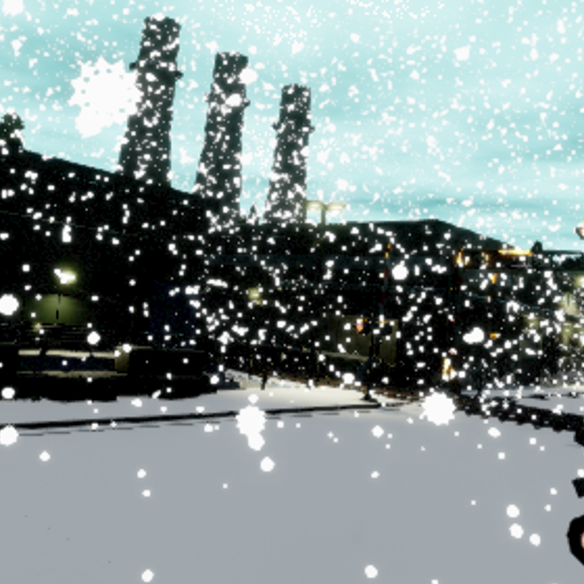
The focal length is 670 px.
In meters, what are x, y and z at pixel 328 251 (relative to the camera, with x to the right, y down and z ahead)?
(2.65, -3.36, 50.36)

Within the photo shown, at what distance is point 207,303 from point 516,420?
2588 cm

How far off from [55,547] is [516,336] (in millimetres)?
49348

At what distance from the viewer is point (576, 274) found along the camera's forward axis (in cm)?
6541

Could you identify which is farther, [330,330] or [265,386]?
[330,330]

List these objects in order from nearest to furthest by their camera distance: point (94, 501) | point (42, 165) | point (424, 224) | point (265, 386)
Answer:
1. point (94, 501)
2. point (42, 165)
3. point (265, 386)
4. point (424, 224)

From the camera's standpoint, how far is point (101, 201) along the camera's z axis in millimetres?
37221

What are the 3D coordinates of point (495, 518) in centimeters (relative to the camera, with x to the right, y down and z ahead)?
(436, 476, 1543)

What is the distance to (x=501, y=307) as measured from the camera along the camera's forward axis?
4936 cm

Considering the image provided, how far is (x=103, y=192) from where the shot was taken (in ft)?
122

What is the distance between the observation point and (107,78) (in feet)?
4.94

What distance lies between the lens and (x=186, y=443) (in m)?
19.9

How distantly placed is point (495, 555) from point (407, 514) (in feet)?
7.99

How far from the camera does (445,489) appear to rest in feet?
58.0

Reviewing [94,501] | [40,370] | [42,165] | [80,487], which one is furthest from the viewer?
[42,165]

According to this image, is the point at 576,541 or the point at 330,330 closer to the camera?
the point at 576,541

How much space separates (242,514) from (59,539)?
3735mm

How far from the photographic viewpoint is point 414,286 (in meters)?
44.1

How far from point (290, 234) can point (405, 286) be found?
11887 mm

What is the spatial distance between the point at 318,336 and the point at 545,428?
16.9m

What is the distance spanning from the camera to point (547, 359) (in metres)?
60.5

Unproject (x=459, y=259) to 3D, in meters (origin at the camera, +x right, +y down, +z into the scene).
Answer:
(10.30, -2.28, 41.82)

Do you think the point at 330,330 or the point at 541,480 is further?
the point at 330,330
